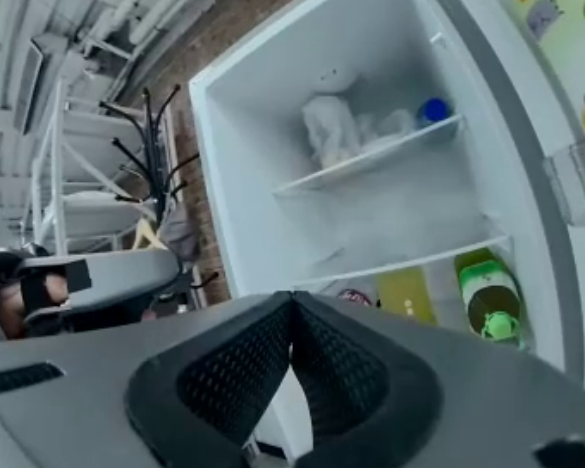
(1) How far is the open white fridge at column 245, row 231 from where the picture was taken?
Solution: 48.3 centimeters from the camera.
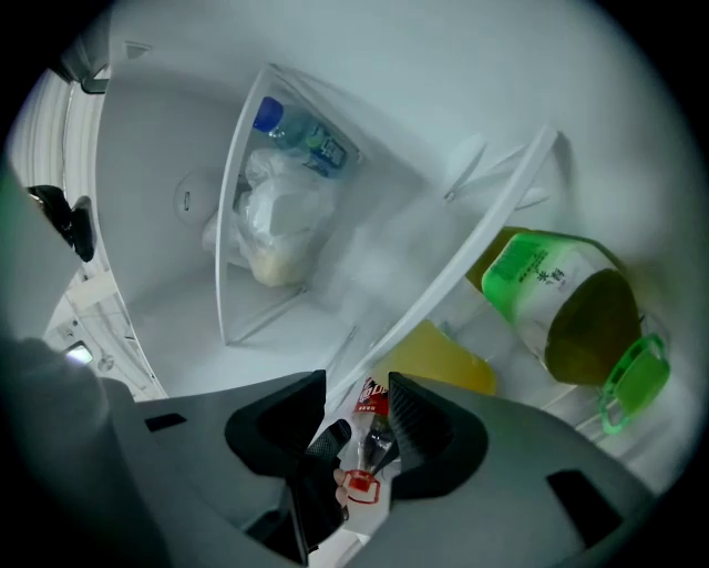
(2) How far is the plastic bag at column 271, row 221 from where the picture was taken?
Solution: 21.8 centimeters from the camera.
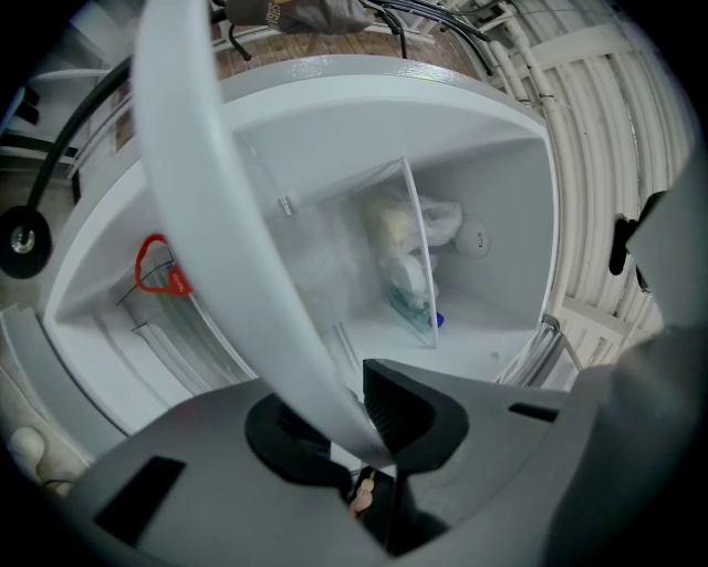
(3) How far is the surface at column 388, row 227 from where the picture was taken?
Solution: 37.9 centimeters from the camera.
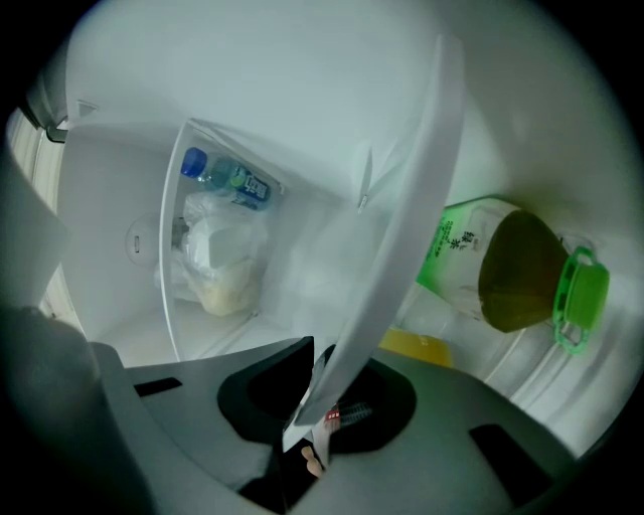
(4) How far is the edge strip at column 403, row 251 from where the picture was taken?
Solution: 4.8 centimeters from the camera.
